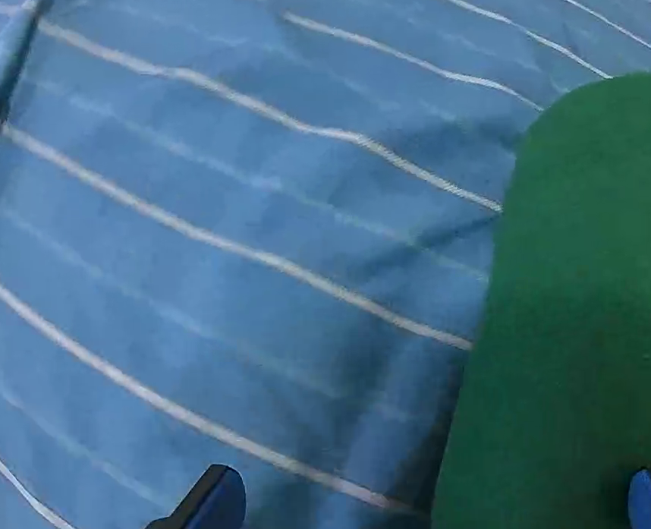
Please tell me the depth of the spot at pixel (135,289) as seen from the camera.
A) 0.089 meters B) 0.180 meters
B) 0.180 meters
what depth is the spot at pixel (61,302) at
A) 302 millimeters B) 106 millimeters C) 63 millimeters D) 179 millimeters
D) 179 millimeters
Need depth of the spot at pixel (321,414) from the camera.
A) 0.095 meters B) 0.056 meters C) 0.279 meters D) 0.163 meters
D) 0.163 meters
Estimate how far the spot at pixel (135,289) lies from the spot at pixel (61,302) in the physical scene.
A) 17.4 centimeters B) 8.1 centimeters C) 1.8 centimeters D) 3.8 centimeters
D) 3.8 centimeters
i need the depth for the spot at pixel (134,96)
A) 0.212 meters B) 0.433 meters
A) 0.212 meters
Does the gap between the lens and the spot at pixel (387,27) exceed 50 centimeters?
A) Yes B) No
B) No
